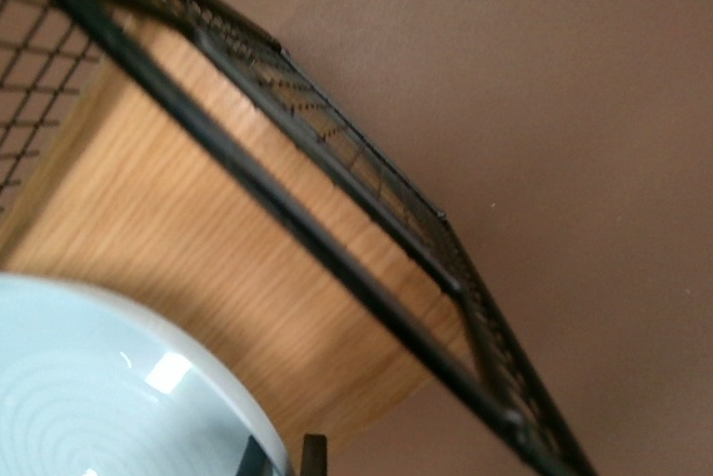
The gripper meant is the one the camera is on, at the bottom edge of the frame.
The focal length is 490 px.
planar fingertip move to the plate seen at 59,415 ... 8.9 centimeters to the left / 1.0 centimeters up
